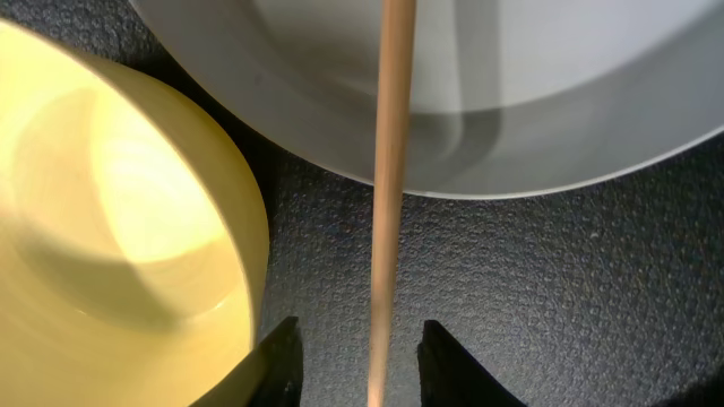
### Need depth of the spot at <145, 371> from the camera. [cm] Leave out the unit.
12.7

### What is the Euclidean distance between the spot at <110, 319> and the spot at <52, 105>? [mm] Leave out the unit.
79

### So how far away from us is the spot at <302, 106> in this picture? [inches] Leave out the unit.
4.1

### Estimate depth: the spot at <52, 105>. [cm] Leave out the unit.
11.2

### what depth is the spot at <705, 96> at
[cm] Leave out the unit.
8.8

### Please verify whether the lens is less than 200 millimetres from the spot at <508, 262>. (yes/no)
Yes

